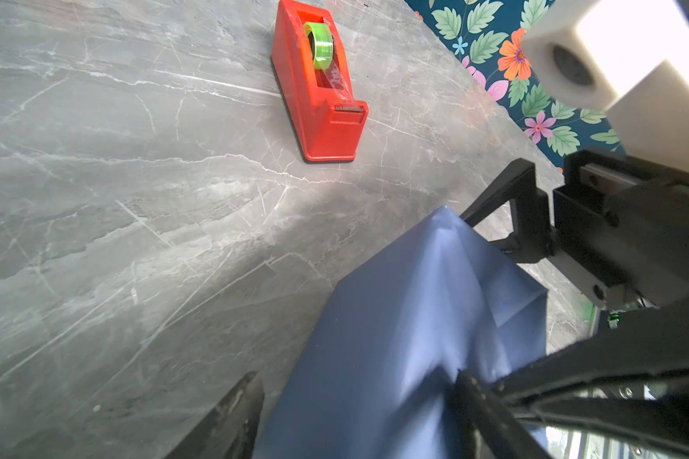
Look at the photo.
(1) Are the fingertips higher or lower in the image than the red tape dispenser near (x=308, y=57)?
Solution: Lower
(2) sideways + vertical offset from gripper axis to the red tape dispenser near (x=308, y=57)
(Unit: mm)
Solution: 47mm to the left, then 119mm up
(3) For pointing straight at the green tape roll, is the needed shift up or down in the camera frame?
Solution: Up
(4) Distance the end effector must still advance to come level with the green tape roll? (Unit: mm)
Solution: 255mm
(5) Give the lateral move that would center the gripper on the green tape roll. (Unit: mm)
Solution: 39mm to the left
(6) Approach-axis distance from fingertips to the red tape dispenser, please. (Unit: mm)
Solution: 244mm
